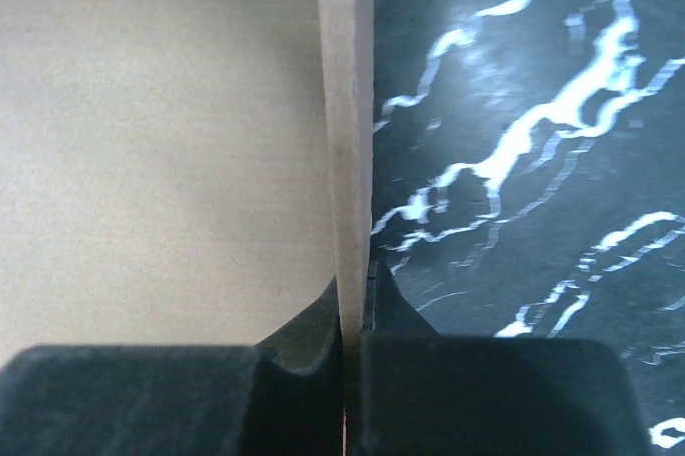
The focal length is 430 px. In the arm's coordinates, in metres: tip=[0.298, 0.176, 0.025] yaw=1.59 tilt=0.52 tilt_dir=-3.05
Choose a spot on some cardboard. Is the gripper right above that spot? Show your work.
Cardboard: at (151, 227)
Where the gripper would land: (365, 260)
Gap right in the picture ≈ -0.076 m
Gap up in the picture ≈ 0.013 m
Picture right, in the arm's axes = (cos(yaw), sin(yaw)) = (cos(1.59), sin(1.59)) = (-0.019, 1.000)
Picture up, in the arm's axes = (-sin(yaw), cos(yaw)) = (-1.000, -0.019)
Move = gap right × picture right + gap up × picture up = -0.076 × (-0.019, 1.000) + 0.013 × (-1.000, -0.019) = (-0.012, -0.076) m
Goal = tip + move = (0.298, 0.176) + (-0.012, -0.076) = (0.286, 0.100) m
Length of the move = √((-0.012)² + (-0.076)²) = 0.077 m
Lined up (within 0.02 m)? 0.077 ≥ 0.02, so no
